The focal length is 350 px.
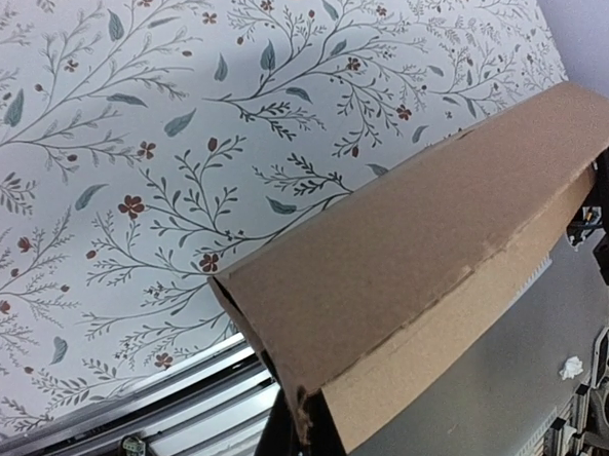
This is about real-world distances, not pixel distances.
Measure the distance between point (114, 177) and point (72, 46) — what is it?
4.89 inches

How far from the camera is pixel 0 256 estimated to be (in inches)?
8.17

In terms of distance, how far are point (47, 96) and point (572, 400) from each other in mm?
1003

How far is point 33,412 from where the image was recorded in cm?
21.4

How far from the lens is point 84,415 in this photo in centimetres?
23.4

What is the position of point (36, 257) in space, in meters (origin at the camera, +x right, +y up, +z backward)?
(-0.212, -0.024, -0.221)

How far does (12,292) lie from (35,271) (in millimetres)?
29

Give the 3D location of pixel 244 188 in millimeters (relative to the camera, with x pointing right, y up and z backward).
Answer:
(-49, 33, -285)

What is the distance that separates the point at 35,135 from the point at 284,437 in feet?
0.932

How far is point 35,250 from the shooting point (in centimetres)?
22.0

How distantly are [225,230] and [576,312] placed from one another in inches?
25.84

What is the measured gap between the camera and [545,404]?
0.501 metres

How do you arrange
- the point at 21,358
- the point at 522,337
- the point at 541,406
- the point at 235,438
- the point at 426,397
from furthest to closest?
the point at 541,406 → the point at 522,337 → the point at 426,397 → the point at 235,438 → the point at 21,358

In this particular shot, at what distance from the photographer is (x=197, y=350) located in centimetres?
27.2

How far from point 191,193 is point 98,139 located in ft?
0.295

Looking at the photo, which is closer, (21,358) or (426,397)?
(21,358)

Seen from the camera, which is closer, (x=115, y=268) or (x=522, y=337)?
(x=115, y=268)

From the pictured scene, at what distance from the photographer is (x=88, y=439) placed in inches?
9.36

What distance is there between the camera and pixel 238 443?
11.23 inches

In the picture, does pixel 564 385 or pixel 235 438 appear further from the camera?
pixel 564 385

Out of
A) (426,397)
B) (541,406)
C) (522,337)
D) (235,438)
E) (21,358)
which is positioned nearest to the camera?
(21,358)

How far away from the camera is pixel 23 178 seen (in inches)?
8.44

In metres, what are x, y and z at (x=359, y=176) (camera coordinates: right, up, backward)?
(0.052, 0.049, -0.325)
